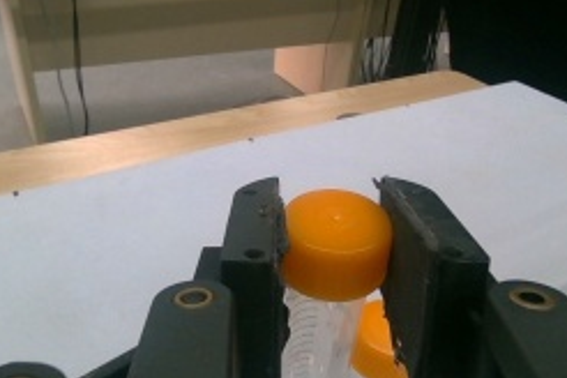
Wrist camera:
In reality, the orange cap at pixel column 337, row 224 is 0.019 meters wide.
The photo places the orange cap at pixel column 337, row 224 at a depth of 0.097 meters.
